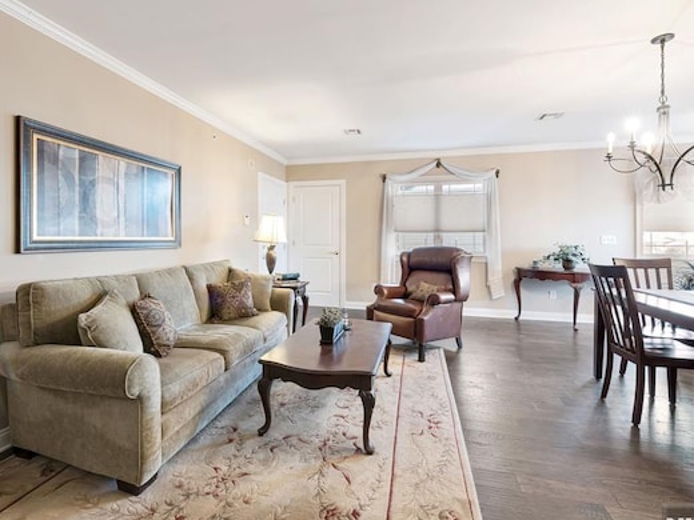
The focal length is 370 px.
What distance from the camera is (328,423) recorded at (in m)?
2.31

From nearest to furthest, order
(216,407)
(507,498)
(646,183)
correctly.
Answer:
(507,498), (216,407), (646,183)

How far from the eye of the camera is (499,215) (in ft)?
18.2

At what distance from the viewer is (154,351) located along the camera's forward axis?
6.86 feet

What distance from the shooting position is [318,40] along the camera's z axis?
248 cm

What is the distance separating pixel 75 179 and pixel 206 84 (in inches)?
55.4

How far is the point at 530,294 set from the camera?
217 inches

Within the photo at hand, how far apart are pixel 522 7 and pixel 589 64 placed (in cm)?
113

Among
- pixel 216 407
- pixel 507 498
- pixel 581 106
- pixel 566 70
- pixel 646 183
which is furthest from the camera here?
pixel 646 183

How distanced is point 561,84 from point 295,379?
3306mm

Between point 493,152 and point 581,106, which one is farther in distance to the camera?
point 493,152

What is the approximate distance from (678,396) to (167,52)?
14.7ft

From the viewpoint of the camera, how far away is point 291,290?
141 inches

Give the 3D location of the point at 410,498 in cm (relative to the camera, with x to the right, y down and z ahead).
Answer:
(27, 105, 167)

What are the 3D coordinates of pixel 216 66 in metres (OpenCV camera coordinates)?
(-1.02, -1.52, 2.81)

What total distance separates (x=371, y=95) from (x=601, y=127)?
119 inches

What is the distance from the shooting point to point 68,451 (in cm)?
166

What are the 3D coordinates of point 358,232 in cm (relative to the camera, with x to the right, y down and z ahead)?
(16, -44, 599)

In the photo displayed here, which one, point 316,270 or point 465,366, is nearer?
point 465,366

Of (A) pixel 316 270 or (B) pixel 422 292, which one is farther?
(A) pixel 316 270

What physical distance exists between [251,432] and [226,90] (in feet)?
9.32

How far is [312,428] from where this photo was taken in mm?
2236

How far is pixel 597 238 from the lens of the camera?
5340 mm
